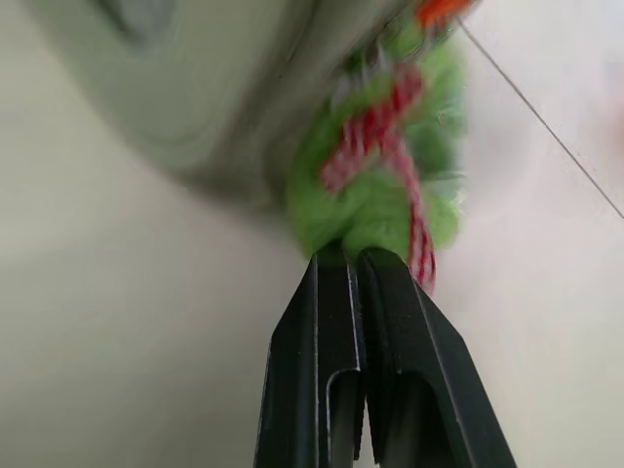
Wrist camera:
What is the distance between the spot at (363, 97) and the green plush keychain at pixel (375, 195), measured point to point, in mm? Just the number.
23
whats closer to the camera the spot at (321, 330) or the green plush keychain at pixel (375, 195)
spot at (321, 330)
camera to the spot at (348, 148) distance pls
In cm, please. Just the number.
9.0
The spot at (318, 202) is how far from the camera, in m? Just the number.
0.092
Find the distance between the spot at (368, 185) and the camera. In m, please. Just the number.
0.091
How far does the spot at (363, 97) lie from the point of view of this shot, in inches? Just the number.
3.5
